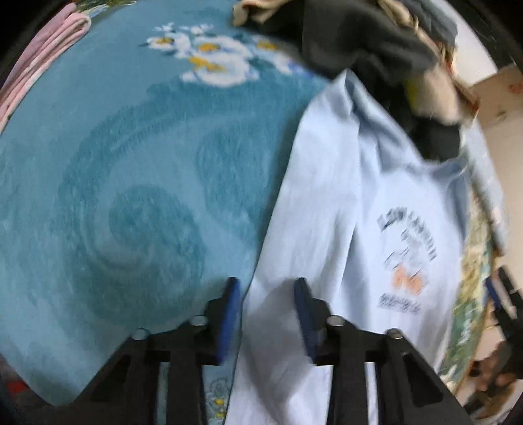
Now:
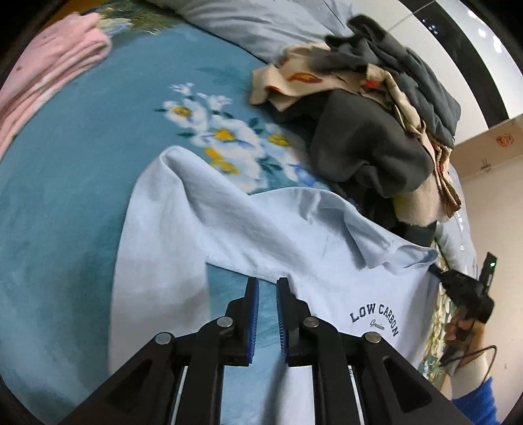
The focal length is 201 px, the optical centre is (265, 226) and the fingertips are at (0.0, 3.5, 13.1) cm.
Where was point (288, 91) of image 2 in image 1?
[266, 4]
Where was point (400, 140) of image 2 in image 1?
[393, 28]
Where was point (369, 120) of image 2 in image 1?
[353, 9]
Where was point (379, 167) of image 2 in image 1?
[380, 56]
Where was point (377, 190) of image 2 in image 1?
[382, 78]
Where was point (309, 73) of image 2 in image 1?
out of view
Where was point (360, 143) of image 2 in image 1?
[351, 31]
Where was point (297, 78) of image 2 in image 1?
out of view
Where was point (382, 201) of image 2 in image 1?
[395, 96]
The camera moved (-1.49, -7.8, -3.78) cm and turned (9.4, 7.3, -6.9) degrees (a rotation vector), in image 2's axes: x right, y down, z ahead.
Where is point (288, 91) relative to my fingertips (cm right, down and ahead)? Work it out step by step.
Match in image 1: (266, 4)
Lens distortion: too large to triangulate
Estimated depth ~ 21.7 cm
Right of the camera ~ 3.0 cm
Down from the camera ~ -17.6 cm
Offset = (right, down, depth) - fingertips = (3.0, -17.6, 21.7) - (0.0, 3.5, 13.1) = (3.0, -21.1, 8.6) cm
Is that point where the fingertips would close? no
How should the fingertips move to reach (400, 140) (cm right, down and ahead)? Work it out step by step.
Match in image 1: (393, 28)
Lens distortion: too large to triangulate
Estimated depth ~ 18.9 cm
Right of the camera ~ 16.5 cm
Down from the camera ~ -10.5 cm
Offset = (right, down, depth) - fingertips = (16.5, -10.5, 18.9) - (0.0, 3.5, 13.1) = (16.5, -14.0, 5.8) cm
Is that point where the fingertips would close? no
